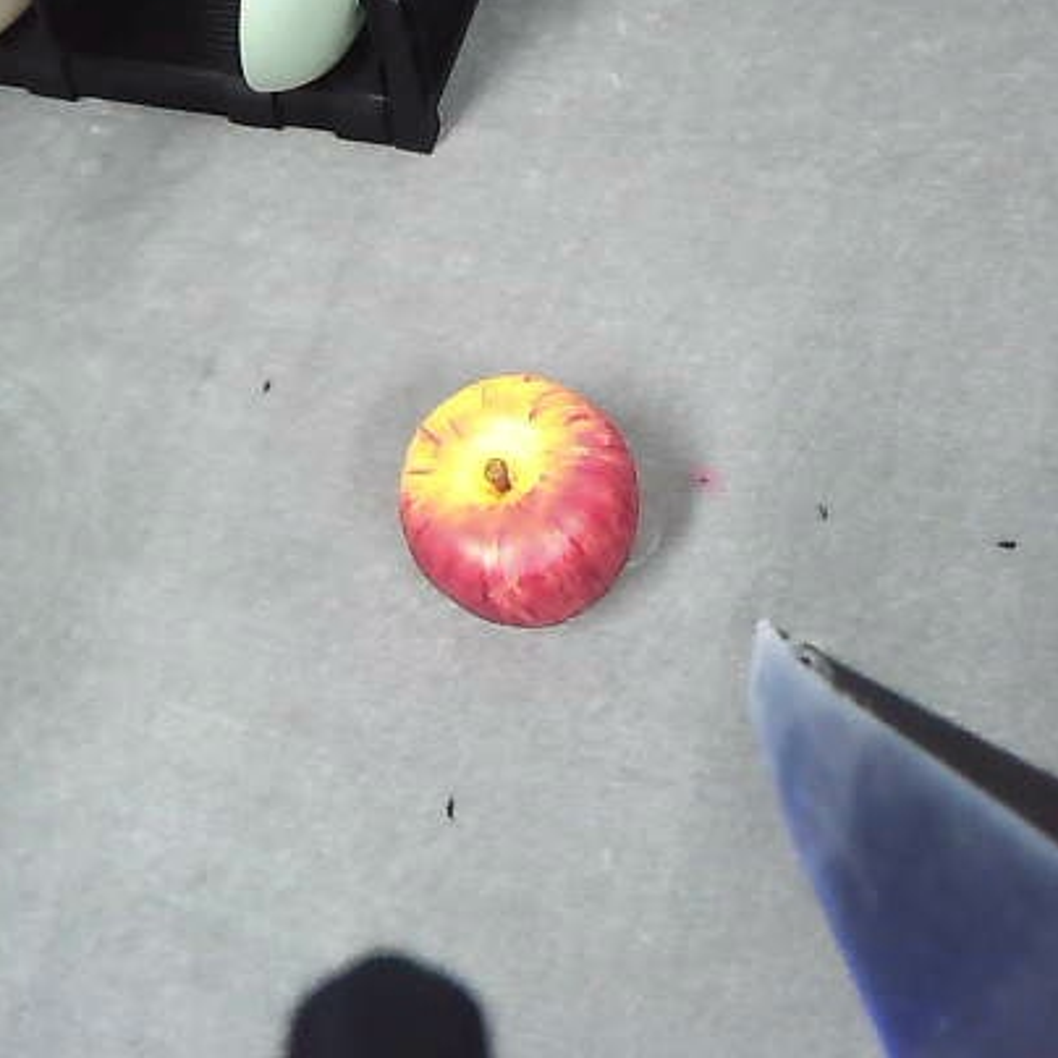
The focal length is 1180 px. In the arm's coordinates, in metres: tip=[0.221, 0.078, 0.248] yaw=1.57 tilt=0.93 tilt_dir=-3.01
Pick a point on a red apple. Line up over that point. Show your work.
Red apple: at (525, 501)
Spot straight below the gripper: (511, 948)
Gap right in the image ≈ 0.015 m
Gap up in the image ≈ 0.106 m
Image right, in the arm's axes = (cos(yaw), sin(yaw)) = (cos(1.57), sin(1.57)) = (0.001, 1.000)
Image up, in the arm's axes = (-sin(yaw), cos(yaw)) = (-1.000, 0.001)
Move = gap right * image right + gap up * image up = 0.015 * (0.001, 1.000) + 0.106 * (-1.000, 0.001) = (-0.106, 0.015) m
Target = tip + move = (0.221, 0.078) + (-0.106, 0.015) = (0.115, 0.093) m
Length of the move = sqrt((-0.106)^2 + 0.015^2) = 0.107 m
Lined up before moving (within 0.02 m)? 0.107 >= 0.02, so no
